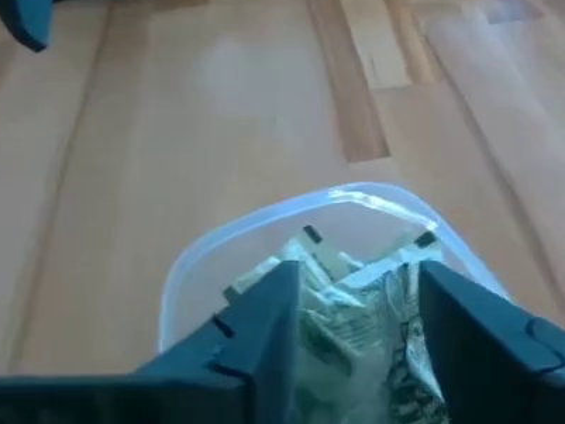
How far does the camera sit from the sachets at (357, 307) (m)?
About 0.125 metres
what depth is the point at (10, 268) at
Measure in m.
About 0.212 metres
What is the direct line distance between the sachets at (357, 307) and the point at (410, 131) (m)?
About 0.135 metres
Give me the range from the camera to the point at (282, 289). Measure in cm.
About 8.8 centimetres
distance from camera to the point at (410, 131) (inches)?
About 9.1 inches
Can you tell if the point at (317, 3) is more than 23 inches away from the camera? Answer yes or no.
No
